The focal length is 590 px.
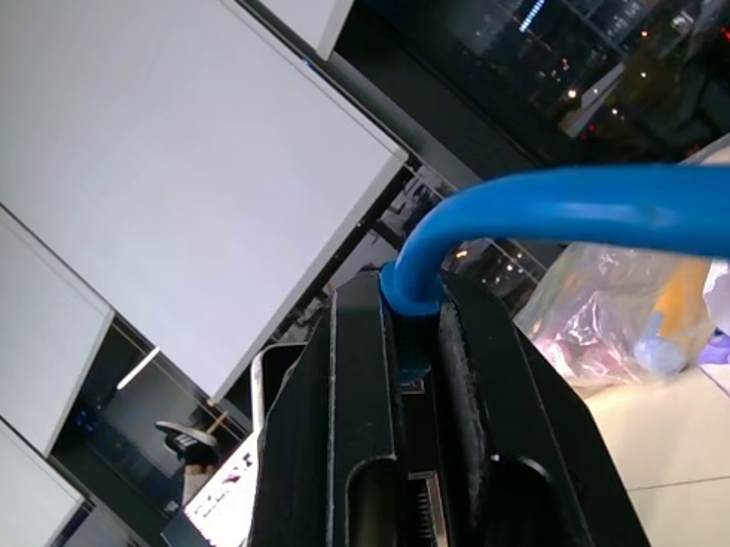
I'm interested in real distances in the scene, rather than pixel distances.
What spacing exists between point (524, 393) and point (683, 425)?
0.402 meters

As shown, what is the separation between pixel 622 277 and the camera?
20.55 inches

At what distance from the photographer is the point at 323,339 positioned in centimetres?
7.7

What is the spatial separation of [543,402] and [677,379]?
1.415 feet

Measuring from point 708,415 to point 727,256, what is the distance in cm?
40.4

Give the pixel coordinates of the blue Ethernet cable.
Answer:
(589, 214)

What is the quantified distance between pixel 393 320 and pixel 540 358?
0.020 meters

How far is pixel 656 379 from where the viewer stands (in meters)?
0.458

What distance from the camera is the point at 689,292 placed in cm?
45.5

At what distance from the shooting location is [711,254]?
0.162ft

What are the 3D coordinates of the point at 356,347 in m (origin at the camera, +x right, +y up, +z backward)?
(-0.001, -0.009, -0.071)

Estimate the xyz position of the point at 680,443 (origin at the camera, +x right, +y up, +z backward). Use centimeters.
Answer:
(20.8, -11.2, -39.3)

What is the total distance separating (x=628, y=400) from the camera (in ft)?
1.551

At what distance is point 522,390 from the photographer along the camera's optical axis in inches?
2.60

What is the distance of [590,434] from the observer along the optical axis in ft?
0.214
